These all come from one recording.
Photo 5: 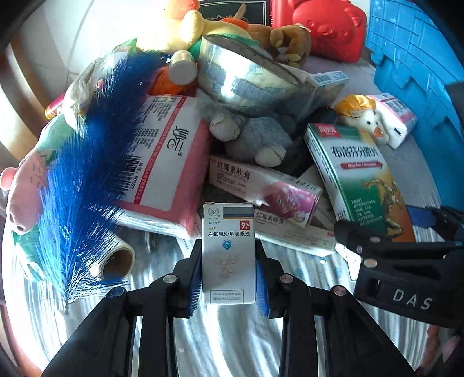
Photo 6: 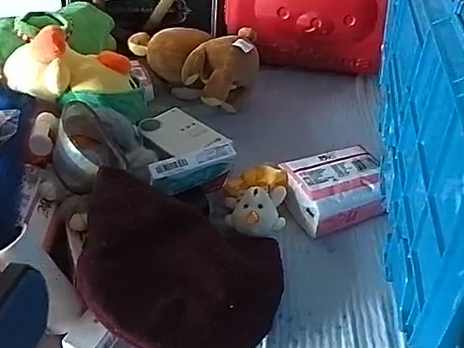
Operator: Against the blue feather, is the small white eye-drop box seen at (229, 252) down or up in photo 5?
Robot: down
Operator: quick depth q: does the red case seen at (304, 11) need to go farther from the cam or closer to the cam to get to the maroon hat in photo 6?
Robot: closer
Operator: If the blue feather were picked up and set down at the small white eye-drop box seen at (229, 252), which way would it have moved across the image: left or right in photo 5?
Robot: right
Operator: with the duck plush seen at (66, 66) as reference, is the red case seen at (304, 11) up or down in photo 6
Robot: up
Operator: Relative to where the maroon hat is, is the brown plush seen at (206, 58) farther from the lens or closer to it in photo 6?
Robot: farther
